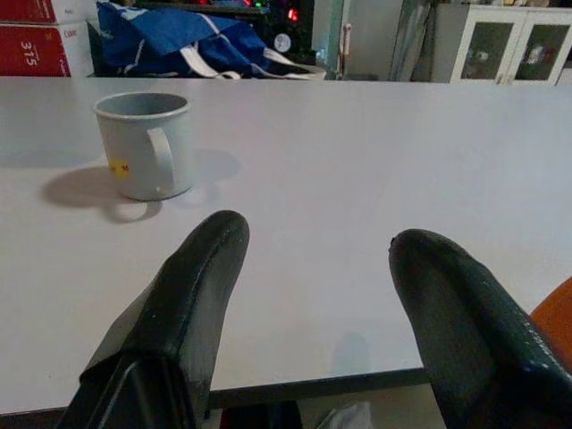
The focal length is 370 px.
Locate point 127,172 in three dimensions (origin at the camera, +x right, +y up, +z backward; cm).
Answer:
(-13.5, 3.5, -30.4)

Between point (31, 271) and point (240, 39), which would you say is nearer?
point (31, 271)

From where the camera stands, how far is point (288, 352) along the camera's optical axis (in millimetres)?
202

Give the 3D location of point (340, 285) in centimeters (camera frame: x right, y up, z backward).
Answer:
(3.5, -4.8, -24.7)

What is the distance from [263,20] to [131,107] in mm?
834

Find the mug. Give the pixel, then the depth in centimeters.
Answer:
(147, 143), 29.3 centimeters

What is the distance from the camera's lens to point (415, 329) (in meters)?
0.10

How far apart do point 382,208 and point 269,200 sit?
0.10 m

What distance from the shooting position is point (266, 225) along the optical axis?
0.995ft

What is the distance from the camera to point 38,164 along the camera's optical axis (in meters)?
0.39

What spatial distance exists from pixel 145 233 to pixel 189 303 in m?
0.24

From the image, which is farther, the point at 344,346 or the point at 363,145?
the point at 363,145

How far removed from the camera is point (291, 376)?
19.0 centimetres

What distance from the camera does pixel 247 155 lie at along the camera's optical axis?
0.43 meters

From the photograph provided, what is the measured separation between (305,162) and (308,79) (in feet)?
1.46

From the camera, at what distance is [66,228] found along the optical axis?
11.41 inches

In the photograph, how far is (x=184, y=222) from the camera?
30.2 centimetres

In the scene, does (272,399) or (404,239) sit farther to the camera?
(272,399)
